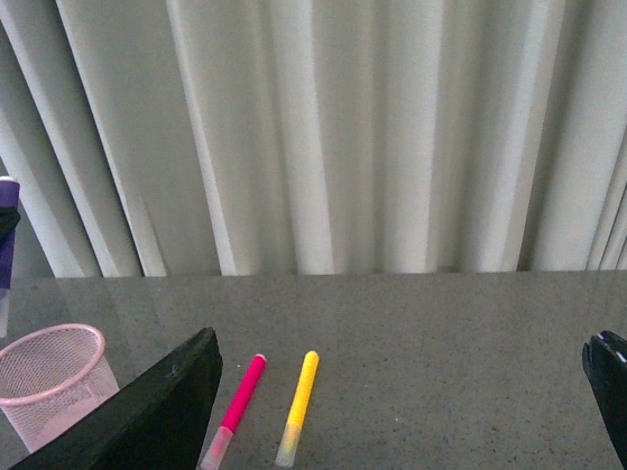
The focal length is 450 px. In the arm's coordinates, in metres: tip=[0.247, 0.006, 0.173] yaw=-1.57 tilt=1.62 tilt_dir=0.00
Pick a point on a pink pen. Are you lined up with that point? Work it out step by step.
Pink pen: pixel (228, 427)
Going straight down, the gripper lands: below the image
Error right in the image ≈ -0.139 m
Error up in the image ≈ 0.212 m
Image right, in the arm's axes = (cos(yaw), sin(yaw)) = (cos(-1.57), sin(-1.57)) = (0.001, -1.000)
Image up, in the arm's axes = (-sin(yaw), cos(yaw)) = (1.000, 0.001)
Move = error right × image right + error up × image up = -0.139 × (0.001, -1.000) + 0.212 × (1.000, 0.001) = (0.212, 0.139) m
Target = tip + move = (0.247, 0.006) + (0.212, 0.139) = (0.459, 0.145) m
Distance to move = √(0.212² + 0.139²) = 0.254 m
Lined up (within 0.02 m)? 0.254 ≥ 0.02, so no
